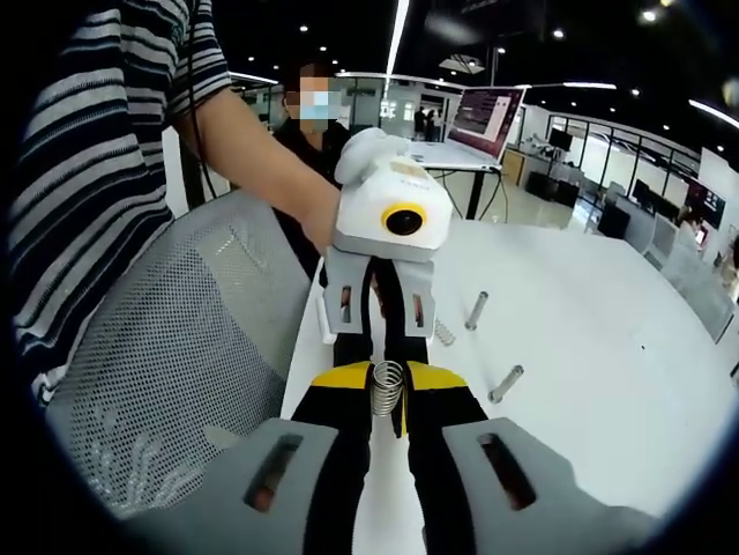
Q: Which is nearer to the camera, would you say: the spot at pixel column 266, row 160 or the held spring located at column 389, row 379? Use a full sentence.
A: Comparing the spot at pixel column 266, row 160 with the held spring located at column 389, row 379, the nearer to the camera is the held spring located at column 389, row 379.
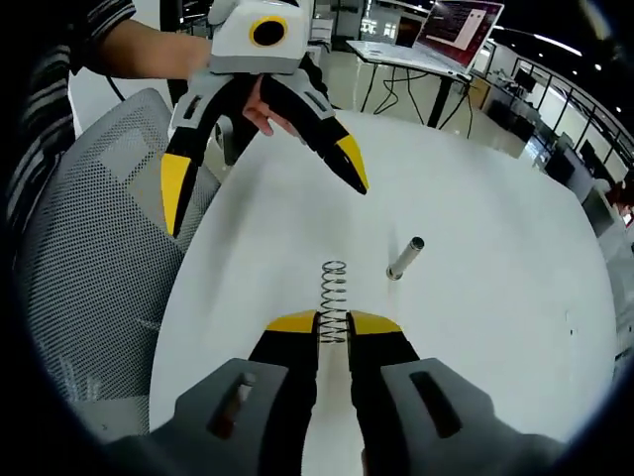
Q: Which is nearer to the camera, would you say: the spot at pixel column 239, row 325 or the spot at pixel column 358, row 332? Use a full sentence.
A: Comparing the spot at pixel column 239, row 325 with the spot at pixel column 358, row 332, the nearer to the camera is the spot at pixel column 358, row 332.
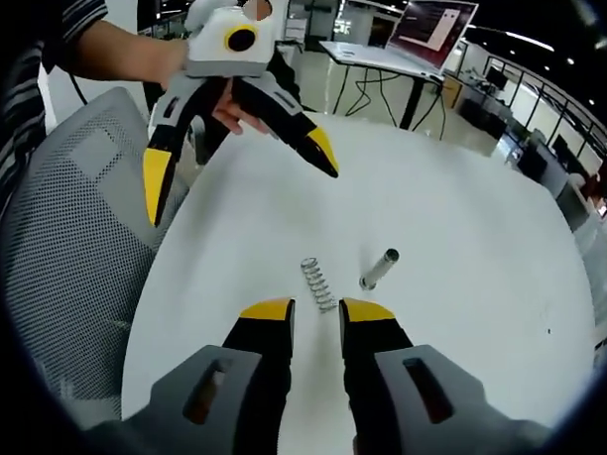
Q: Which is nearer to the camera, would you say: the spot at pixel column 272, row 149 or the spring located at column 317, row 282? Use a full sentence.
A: Comparing the spot at pixel column 272, row 149 with the spring located at column 317, row 282, the nearer to the camera is the spring located at column 317, row 282.
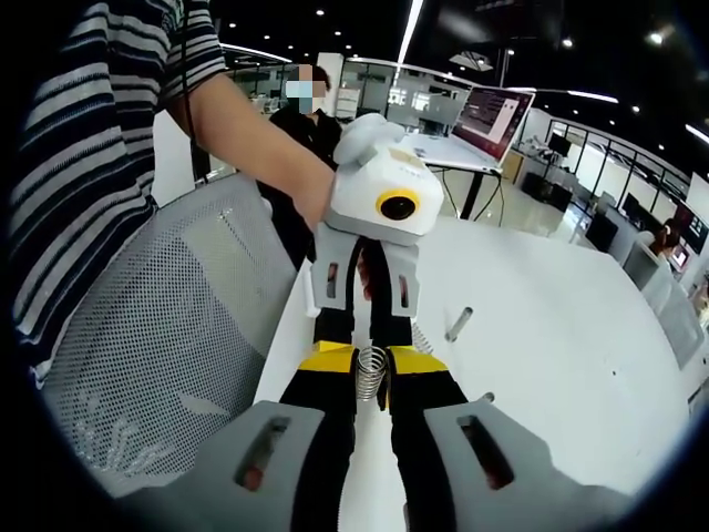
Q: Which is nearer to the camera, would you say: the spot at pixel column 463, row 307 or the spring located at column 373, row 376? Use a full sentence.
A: Comparing the spot at pixel column 463, row 307 with the spring located at column 373, row 376, the nearer to the camera is the spring located at column 373, row 376.
